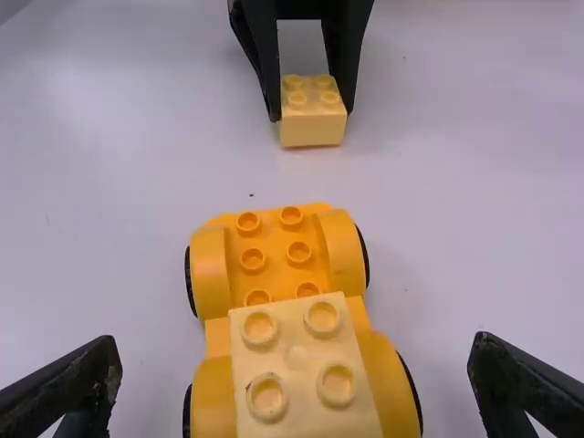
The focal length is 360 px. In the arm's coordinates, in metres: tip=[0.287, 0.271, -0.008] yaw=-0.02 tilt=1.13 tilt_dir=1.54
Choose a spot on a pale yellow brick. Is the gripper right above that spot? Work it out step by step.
Pale yellow brick: pixel (307, 365)
Spot straight below the gripper: (295, 354)
Offset right in the image: about 0.002 m
Offset up in the image: about -0.005 m
Image right, in the arm's axes = (cos(yaw), sin(yaw)) = (cos(-0.02), sin(-0.02)) = (1.000, -0.020)
Image up, in the arm's axes = (-sin(yaw), cos(yaw)) = (0.020, 1.000)
Move = offset right * image right + offset up * image up = 0.002 * (1.000, -0.020) + (-0.005) * (0.020, 1.000) = (0.002, -0.005) m
New position = tip + move = (0.287, 0.271) + (0.002, -0.005) = (0.289, 0.266) m
Length of the move = sqrt(0.002^2 + (-0.005)^2) = 0.005 m
Lined up (within 0.02 m)? 0.005 < 0.02, so yes
